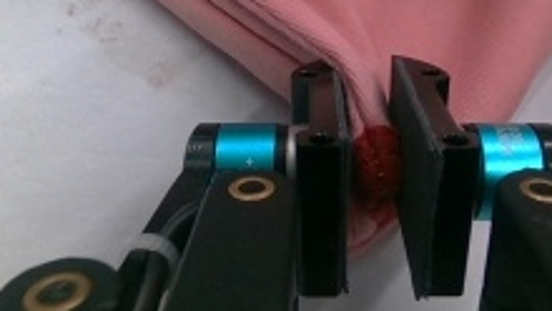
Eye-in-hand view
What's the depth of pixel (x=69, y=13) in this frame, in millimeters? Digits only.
126
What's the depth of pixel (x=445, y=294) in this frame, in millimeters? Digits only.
83
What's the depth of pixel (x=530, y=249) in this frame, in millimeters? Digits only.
61
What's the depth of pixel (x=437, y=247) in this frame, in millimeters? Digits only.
79
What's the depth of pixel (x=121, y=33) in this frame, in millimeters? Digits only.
126
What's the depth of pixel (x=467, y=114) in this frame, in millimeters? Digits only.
110
